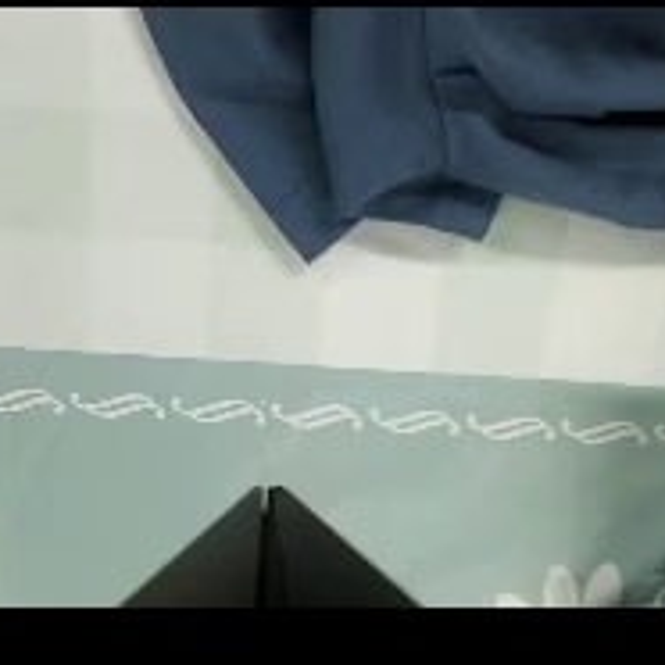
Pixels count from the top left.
Input: What is the depth value of the point at (176, 277)?
Output: around 28.3 cm
Input: Depth reading at the point at (151, 151)?
Output: around 26.9 cm
Input: Say how far the point at (151, 470) is from the point at (609, 545).
Output: around 18.1 cm
Input: What is the true 3D distance from the point at (176, 277) to the point at (352, 202)?
Output: around 6.7 cm
Input: Depth to the point at (545, 134), please.
Output: around 27.5 cm
